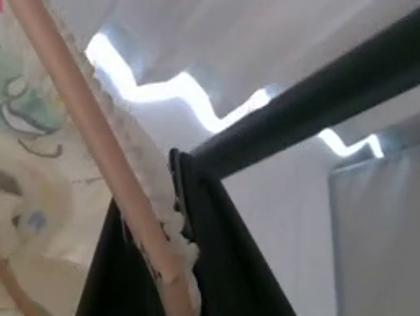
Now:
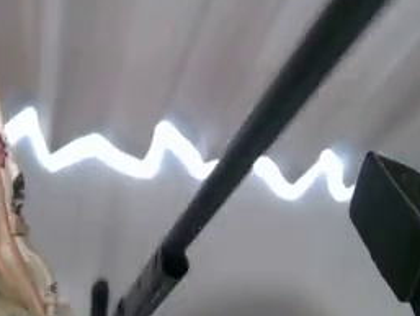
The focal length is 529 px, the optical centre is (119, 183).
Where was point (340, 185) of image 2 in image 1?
hidden
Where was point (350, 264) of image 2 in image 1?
[260, 206]
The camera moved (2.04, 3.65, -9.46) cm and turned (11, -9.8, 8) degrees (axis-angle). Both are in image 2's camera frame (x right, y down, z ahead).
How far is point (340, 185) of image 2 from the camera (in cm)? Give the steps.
Match in image 1: hidden, so can't triangulate
Depth by eye ≈ 139.2 cm
